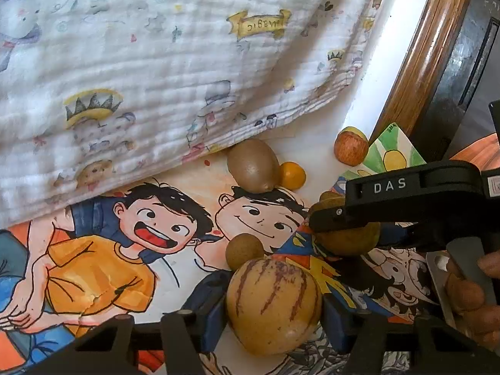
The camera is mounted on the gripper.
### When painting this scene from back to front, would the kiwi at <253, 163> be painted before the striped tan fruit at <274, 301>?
yes

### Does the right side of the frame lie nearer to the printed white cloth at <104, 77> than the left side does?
no

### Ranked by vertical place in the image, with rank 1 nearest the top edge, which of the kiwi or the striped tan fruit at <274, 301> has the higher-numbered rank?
the striped tan fruit

